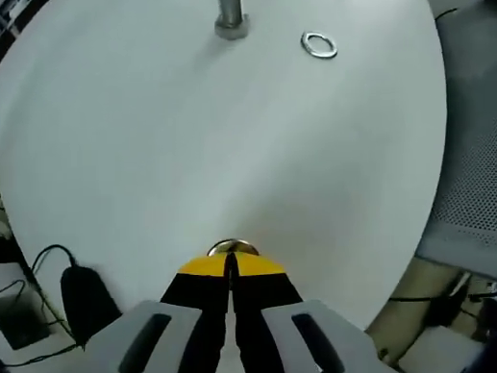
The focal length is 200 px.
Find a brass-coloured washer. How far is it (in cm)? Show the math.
Pixel: (228, 245)
Edge pixels: (211, 247), (254, 246)
Apparent size = sqrt((254 - 211)^2 + (247 - 246)^2) = 43 px
Physical size ≈ 2.7 cm
Distance = focal length * physical size / apparent size = 200 * 2.7 / 43 = 12.6 cm
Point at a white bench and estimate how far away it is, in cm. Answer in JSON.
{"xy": [147, 140], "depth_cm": 14.5}
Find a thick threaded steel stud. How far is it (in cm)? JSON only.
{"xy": [230, 0], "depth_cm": 12.0}
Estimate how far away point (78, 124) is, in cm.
15.9
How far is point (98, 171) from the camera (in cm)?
14.5
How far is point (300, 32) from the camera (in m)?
0.154
